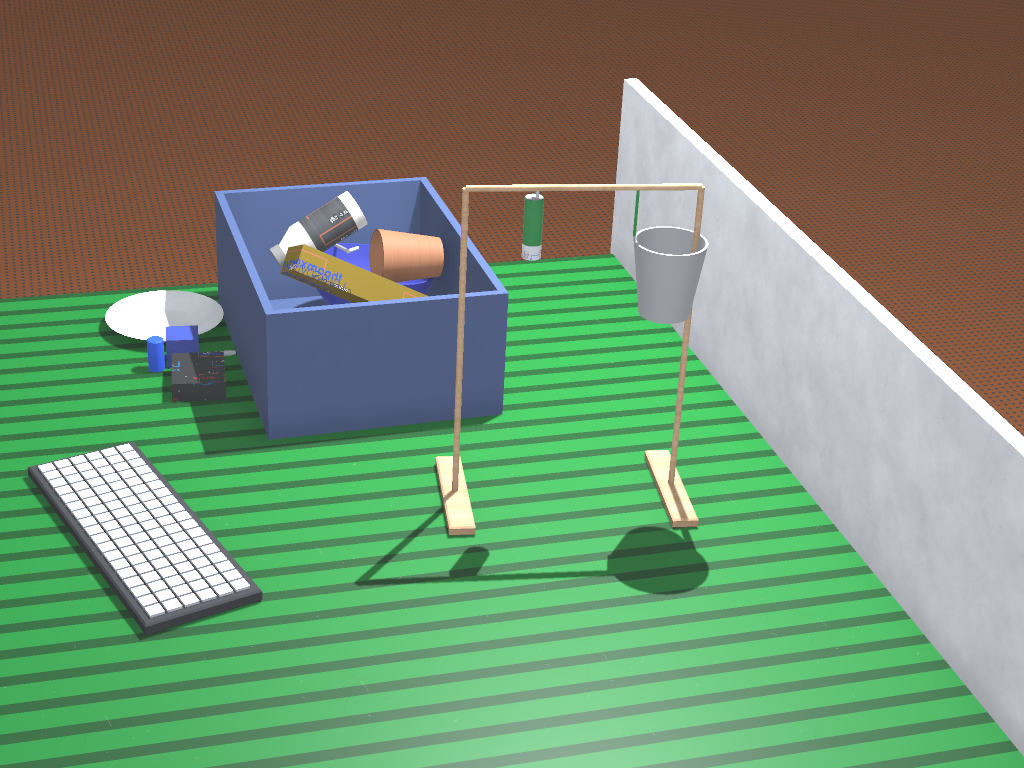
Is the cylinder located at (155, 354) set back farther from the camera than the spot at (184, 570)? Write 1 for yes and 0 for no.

1

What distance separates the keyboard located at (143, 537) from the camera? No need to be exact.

1.9 meters

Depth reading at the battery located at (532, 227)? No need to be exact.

1.9 meters

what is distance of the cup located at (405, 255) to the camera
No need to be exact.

2.3 meters

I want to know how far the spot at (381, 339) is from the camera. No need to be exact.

2.1 meters

